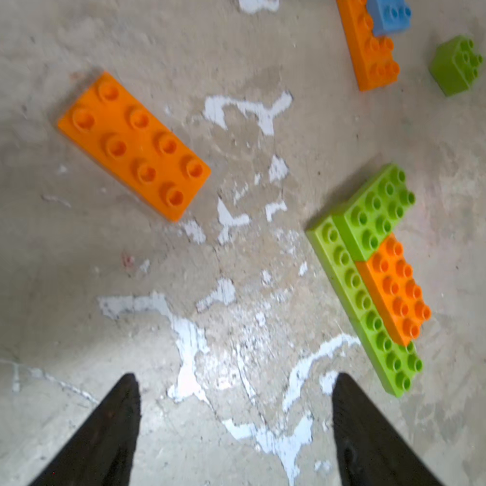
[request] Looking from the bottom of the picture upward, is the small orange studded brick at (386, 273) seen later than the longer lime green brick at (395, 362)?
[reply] yes
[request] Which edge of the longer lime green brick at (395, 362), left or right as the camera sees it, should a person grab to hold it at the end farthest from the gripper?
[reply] right
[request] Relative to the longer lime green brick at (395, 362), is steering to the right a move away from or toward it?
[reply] toward
